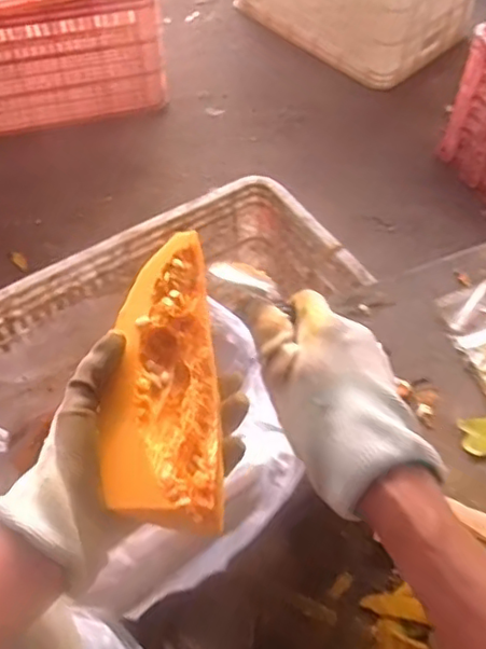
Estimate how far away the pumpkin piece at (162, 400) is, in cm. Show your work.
Endpoints: (177, 232), (177, 527)
Actual size ~ 20.5 cm
Apparent size = 527 - 232 = 295 px
Focal length ~ 650 px
Depth = focal length * actual size / apparent size = 650 * 20.5 / 295 = 45.2 cm
